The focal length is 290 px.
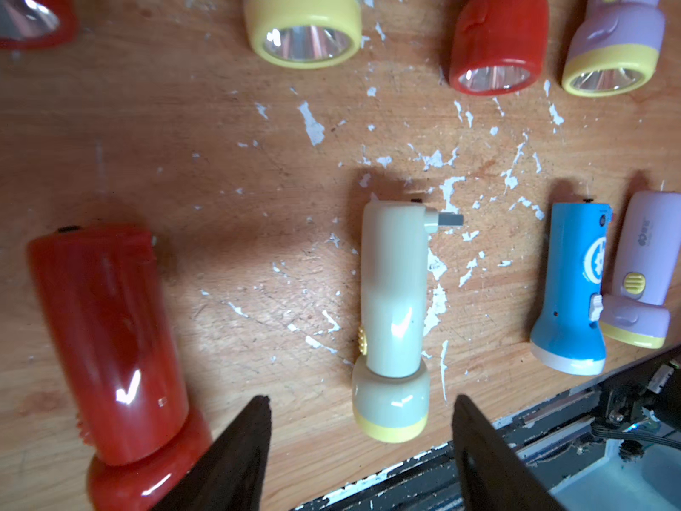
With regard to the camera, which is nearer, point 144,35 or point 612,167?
point 144,35

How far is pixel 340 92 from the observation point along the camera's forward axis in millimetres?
147

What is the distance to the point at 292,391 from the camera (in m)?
0.180

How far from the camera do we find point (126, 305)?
11.7 cm

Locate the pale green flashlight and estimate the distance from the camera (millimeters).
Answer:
(392, 283), 148 millimeters

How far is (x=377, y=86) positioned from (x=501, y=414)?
0.267 meters

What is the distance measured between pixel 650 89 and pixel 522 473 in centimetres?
31.7

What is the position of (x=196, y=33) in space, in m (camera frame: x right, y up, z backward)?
(-0.062, 0.090, -0.125)

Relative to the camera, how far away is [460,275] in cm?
19.9

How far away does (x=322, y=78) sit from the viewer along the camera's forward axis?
0.143m

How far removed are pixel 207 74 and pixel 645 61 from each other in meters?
0.237

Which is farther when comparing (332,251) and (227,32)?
(332,251)

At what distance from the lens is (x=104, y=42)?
0.385 feet

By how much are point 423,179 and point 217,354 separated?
151mm

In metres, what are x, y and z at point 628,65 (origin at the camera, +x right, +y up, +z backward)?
(0.167, 0.103, -0.151)

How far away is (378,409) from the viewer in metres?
0.156

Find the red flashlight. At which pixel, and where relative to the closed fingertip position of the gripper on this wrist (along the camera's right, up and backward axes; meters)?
[104, 336], offset (-0.095, 0.019, -0.018)

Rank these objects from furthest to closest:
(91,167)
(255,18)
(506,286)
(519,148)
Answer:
1. (506,286)
2. (519,148)
3. (91,167)
4. (255,18)

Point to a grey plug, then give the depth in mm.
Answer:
(447, 219), 148 mm

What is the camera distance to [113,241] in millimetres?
112
